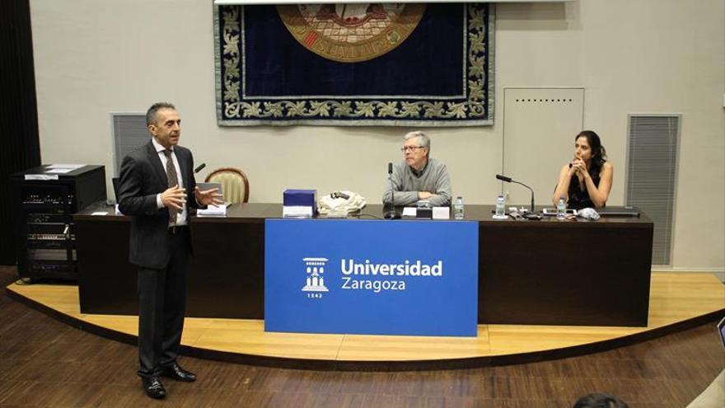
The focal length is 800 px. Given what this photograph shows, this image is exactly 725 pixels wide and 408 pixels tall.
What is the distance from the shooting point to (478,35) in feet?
21.8

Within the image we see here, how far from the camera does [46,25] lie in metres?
7.07

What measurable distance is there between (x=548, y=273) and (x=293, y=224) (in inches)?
66.2

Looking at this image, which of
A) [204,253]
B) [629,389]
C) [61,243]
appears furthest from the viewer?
[61,243]

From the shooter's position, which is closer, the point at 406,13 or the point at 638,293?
the point at 638,293

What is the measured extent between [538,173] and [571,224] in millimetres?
1743

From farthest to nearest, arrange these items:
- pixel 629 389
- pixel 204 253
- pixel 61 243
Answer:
pixel 61 243 → pixel 204 253 → pixel 629 389

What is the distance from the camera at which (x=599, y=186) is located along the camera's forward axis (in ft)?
18.1

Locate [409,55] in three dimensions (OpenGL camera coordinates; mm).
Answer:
(389, 1240, -6715)

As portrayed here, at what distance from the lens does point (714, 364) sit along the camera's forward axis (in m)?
4.86

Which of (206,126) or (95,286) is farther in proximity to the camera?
(206,126)

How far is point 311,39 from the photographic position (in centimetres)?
676

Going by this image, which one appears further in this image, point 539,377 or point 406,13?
point 406,13

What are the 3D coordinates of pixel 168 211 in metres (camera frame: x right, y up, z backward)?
(-1.05, -0.04, -4.33)

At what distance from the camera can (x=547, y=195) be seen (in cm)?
684

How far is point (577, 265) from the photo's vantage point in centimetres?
519

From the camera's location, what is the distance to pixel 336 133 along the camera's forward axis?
698 centimetres

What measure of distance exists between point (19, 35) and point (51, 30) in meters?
0.28

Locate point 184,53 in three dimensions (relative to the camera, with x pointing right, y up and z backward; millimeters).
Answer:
(-1548, 1309, -6969)

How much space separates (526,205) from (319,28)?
2267mm

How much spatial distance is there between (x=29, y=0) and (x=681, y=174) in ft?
19.1

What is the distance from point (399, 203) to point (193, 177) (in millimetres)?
1492

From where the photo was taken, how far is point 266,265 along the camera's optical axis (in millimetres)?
5223
